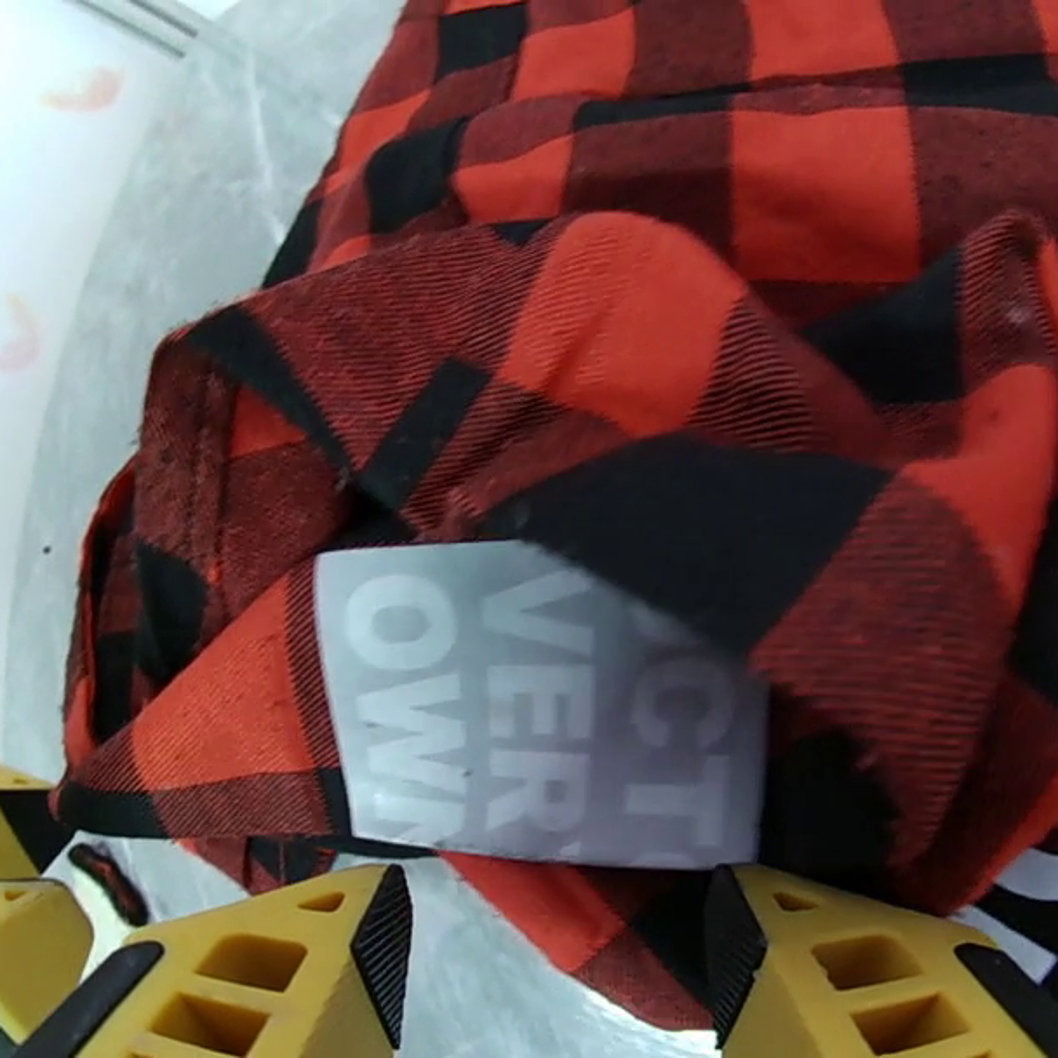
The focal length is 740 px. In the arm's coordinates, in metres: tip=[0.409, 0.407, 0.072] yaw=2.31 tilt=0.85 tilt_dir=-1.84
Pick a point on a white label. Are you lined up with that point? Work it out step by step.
White label: pixel (535, 733)
Where the gripper would land if lowered vertically: (609, 879)
Error right in the image: about -0.009 m
Error up in the image: about 0.023 m
Image right, in the arm's axes = (cos(yaw), sin(yaw)) = (cos(2.31), sin(2.31)) = (-0.674, 0.739)
Image up, in the arm's axes = (-sin(yaw), cos(yaw)) = (-0.739, -0.674)
Move = error right * image right + error up * image up = -0.009 * (-0.674, 0.739) + 0.023 * (-0.739, -0.674) = (-0.011, -0.022) m
Goal = tip + move = (0.409, 0.407) + (-0.011, -0.022) = (0.398, 0.385) m
Distance to move = sqrt((-0.011)^2 + (-0.022)^2) = 0.025 m
Lined up (within 0.02 m)? 0.025 >= 0.02, so no
